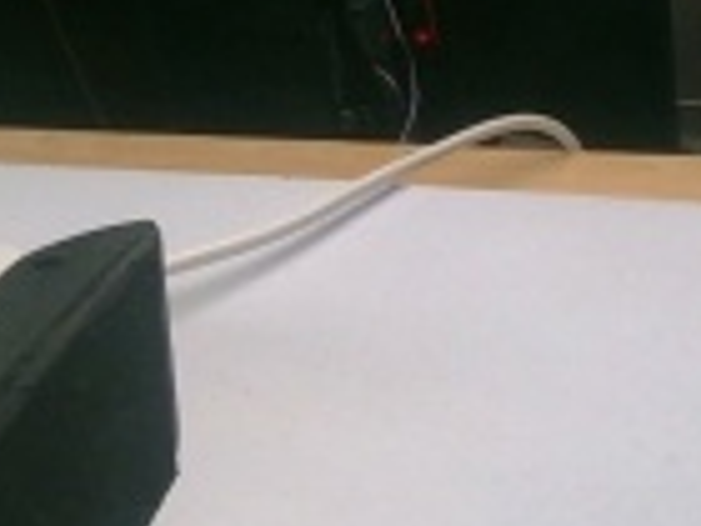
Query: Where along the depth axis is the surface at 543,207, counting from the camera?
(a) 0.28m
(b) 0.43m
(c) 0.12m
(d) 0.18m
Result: (b) 0.43m
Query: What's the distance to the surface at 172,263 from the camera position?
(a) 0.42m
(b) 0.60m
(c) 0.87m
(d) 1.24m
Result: (a) 0.42m
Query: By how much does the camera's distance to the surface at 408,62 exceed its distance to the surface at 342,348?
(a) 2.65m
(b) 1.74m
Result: (b) 1.74m
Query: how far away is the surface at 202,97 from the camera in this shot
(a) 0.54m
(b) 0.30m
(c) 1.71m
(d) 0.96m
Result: (c) 1.71m
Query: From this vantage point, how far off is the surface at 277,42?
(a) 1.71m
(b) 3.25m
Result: (a) 1.71m
